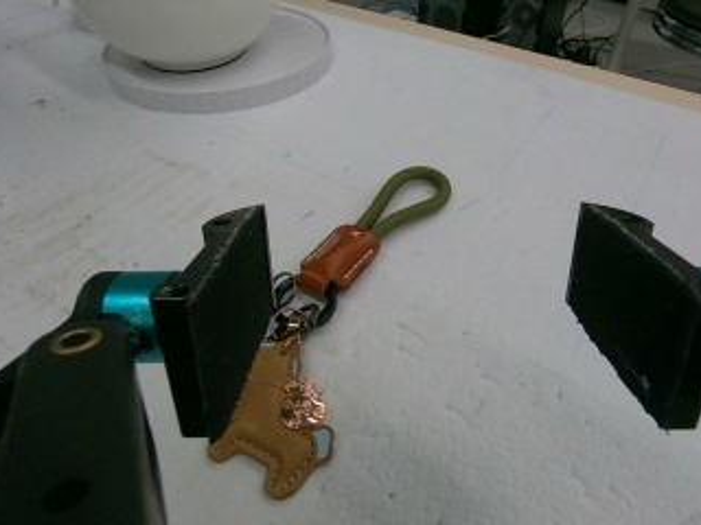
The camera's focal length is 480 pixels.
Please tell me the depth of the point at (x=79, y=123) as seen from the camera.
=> 32 cm
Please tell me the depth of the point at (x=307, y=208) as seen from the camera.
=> 25 cm
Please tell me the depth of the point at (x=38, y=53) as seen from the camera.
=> 40 cm
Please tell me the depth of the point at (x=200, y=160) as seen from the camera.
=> 28 cm
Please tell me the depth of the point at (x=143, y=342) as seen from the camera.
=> 8 cm
